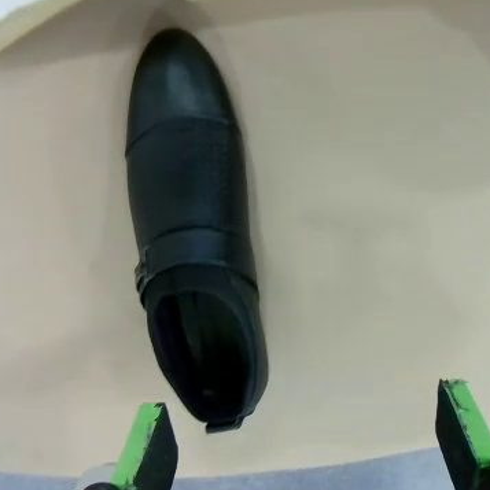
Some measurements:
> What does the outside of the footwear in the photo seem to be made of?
Black leather or imitation leather
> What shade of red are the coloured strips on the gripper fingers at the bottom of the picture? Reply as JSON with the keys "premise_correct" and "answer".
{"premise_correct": false, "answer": "The strips on the gripper fingers are bright green, not red."}
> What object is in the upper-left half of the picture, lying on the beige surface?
A black shoe
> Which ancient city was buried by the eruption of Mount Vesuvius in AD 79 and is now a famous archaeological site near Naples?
The city was Pompeii.
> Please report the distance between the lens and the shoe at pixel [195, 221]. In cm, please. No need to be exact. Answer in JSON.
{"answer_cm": 29}
